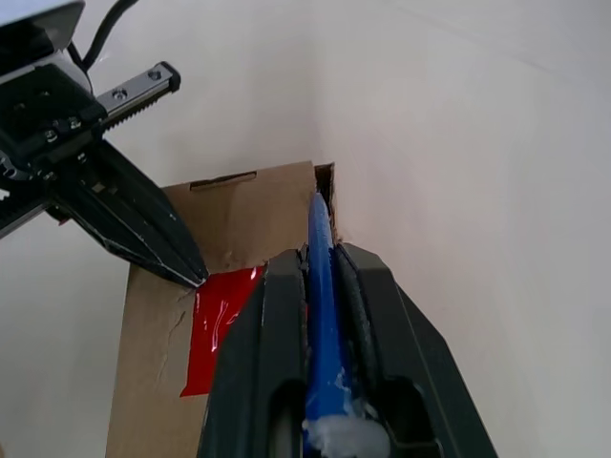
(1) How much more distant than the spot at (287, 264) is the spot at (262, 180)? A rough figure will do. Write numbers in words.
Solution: nine centimetres
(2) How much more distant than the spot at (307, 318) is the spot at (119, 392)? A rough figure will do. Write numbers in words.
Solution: seven centimetres
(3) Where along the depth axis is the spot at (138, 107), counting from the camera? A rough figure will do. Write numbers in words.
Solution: seventeen centimetres
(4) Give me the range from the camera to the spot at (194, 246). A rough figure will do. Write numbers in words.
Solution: fifteen centimetres
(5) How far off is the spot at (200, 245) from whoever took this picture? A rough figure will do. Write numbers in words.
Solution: sixteen centimetres
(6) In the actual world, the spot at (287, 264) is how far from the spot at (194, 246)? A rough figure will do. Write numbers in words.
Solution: eight centimetres
